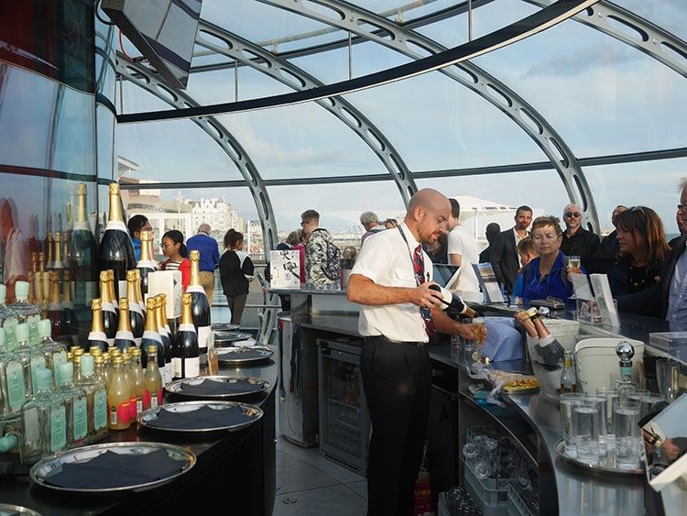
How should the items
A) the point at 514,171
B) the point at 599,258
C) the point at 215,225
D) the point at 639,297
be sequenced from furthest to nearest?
the point at 215,225 → the point at 514,171 → the point at 599,258 → the point at 639,297

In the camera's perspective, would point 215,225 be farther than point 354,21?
Yes

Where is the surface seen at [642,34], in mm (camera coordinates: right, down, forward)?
(3182, -2378, 7488)

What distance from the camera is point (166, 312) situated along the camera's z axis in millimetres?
2518

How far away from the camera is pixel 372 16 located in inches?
331

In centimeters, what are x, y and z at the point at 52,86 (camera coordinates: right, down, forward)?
(-97, -57, 234)

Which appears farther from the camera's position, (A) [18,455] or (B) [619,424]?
(B) [619,424]

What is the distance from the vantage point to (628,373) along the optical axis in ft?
7.22

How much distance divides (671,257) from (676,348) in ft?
4.73

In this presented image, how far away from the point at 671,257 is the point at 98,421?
2.93 metres

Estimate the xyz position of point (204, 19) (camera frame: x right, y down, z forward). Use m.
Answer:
(-1.84, -3.15, 9.32)

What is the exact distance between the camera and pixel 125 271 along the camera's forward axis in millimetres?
2543

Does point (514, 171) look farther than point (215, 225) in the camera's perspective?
No

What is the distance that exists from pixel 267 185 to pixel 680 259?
9.12 m

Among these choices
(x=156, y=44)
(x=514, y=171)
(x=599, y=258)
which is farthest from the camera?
(x=514, y=171)

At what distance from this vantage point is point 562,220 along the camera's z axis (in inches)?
288

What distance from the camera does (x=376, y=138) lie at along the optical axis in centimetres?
1104

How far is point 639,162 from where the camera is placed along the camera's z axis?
8.52m

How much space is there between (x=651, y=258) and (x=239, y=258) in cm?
665

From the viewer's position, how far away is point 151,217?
1183cm

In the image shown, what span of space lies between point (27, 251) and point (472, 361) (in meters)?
2.20

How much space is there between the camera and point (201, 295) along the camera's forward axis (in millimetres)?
2791

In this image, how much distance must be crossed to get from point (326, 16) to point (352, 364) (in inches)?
190
